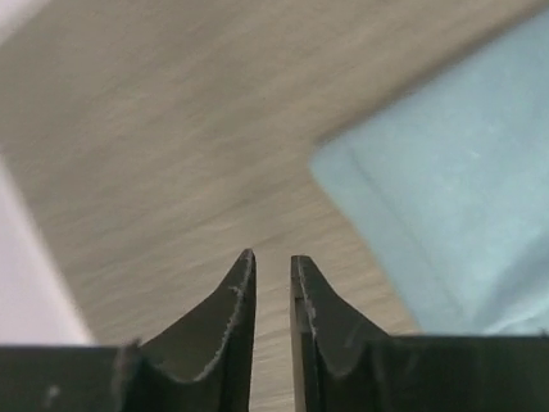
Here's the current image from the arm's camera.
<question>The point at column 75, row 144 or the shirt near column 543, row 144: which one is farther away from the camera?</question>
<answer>the point at column 75, row 144</answer>
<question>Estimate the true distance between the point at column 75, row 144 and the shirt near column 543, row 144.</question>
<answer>269 mm</answer>
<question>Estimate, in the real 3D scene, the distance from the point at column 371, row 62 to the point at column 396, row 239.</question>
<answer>88 mm</answer>
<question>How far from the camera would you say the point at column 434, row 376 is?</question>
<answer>33 mm</answer>
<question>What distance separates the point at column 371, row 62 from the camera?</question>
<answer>237 mm</answer>
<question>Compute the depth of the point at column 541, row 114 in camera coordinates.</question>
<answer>213 mm</answer>
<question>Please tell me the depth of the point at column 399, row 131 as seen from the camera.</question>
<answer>240 mm</answer>
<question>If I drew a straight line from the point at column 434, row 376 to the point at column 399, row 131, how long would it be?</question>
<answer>218 mm</answer>
